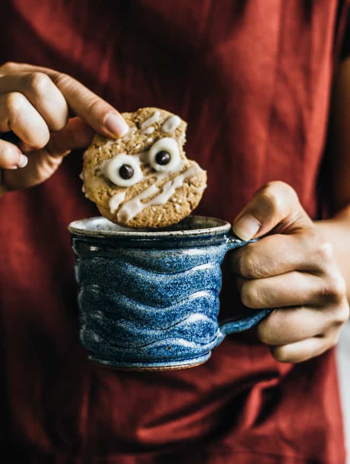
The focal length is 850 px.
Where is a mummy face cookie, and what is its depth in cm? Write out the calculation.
Location: (143, 172)
Edge pixels: (97, 205), (184, 142)
Apparent span = sqrt((184 - 97)^2 + (205 - 142)^2) = 107 px
Physical span: about 6.6 cm
Distance = focal length * physical span / apparent span = 850 * 6.6 / 107 = 52.4 cm
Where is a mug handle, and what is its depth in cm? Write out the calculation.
Location: (250, 319)
Edge pixels: (232, 231), (240, 331)
Apparent span = sqrt((240 - 232)^2 + (331 - 231)^2) = 100 px
Physical span: about 6.1 cm
Distance = focal length * physical span / apparent span = 850 * 6.1 / 100 = 51.9 cm
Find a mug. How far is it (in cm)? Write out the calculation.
Location: (152, 292)
Edge pixels: (76, 281), (269, 309)
Apparent span = sqrt((269 - 76)^2 + (309 - 281)^2) = 195 px
Physical span: about 11.1 cm
Distance = focal length * physical span / apparent span = 850 * 11.1 / 195 = 48.4 cm
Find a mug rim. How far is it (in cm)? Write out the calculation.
Location: (147, 234)
Edge pixels: (69, 229), (229, 229)
Apparent span = 229 - 69 = 160 px
Physical span: about 9.0 cm
Distance = focal length * physical span / apparent span = 850 * 9.0 / 160 = 47.8 cm
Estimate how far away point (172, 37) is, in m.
0.619
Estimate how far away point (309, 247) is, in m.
0.537
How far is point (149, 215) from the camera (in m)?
0.513
